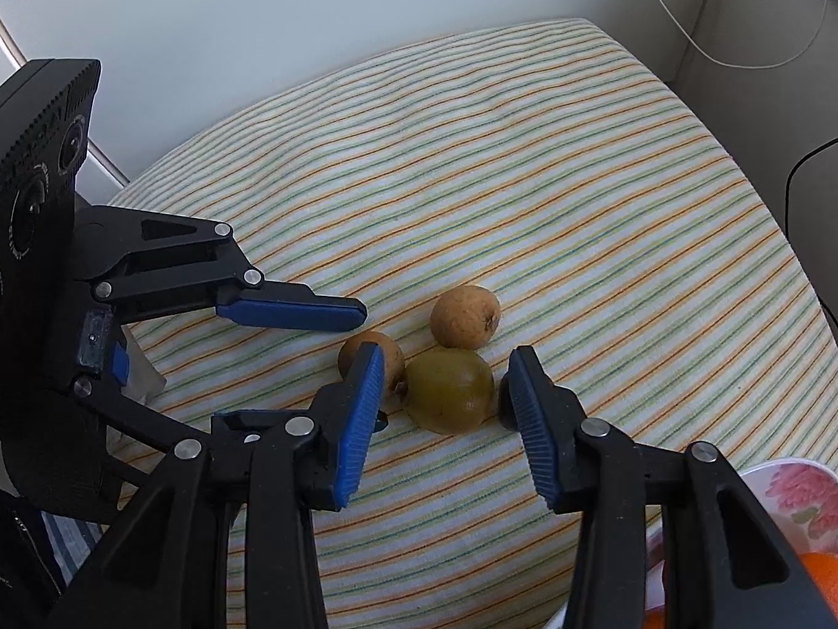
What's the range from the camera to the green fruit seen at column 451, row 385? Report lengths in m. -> 0.118 metres
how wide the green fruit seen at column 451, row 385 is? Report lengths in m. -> 0.029 metres
